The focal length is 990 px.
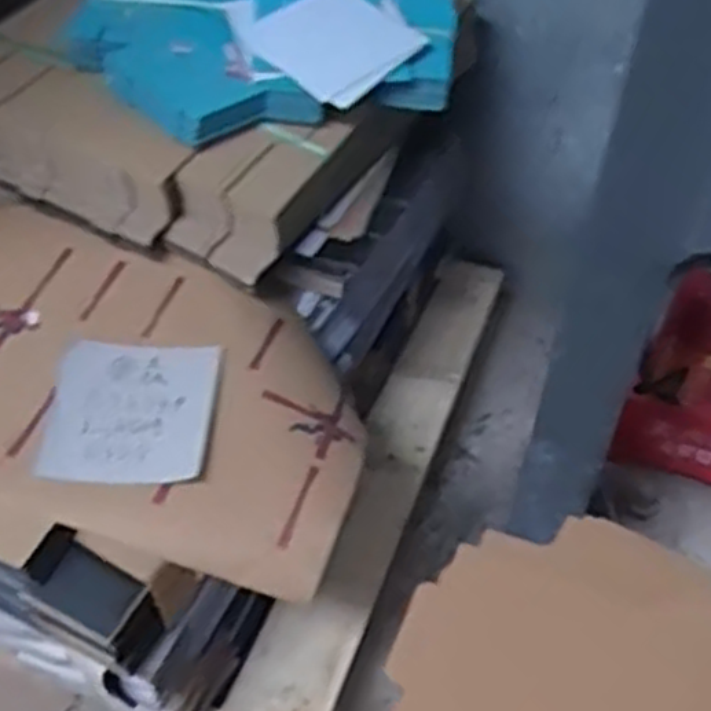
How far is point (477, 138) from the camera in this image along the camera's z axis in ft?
6.249

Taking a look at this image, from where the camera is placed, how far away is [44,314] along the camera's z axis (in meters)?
1.250

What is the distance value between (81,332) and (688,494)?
110.7 centimetres

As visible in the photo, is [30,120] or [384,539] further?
[384,539]

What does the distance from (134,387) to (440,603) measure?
48.4 cm

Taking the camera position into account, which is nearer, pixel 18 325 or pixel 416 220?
pixel 18 325

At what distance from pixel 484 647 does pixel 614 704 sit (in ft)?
0.387

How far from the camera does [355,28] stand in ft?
4.460

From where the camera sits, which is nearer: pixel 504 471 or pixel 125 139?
pixel 125 139

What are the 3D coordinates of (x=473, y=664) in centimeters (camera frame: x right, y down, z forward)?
(10.0, 26.0, 84.3)

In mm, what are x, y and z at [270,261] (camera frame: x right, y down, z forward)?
(-107, -117, 1245)

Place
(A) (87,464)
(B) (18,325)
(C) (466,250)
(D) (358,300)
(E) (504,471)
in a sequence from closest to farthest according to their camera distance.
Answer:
(A) (87,464) < (B) (18,325) < (D) (358,300) < (E) (504,471) < (C) (466,250)

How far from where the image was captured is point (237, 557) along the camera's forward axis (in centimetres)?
106.8

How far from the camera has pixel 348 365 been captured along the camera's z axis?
58.58 inches

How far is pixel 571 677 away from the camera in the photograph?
2.797 ft

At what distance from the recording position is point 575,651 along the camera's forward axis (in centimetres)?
86.3

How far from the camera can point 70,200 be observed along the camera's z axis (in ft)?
4.230

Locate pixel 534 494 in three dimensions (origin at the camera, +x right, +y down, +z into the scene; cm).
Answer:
(25.6, 19.8, 141.8)

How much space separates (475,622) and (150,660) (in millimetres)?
442

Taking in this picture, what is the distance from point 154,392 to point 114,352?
8.4cm

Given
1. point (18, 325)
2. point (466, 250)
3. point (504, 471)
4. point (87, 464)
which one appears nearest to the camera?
point (87, 464)

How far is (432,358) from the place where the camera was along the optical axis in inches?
70.23

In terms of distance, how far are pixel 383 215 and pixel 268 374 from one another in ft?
1.061
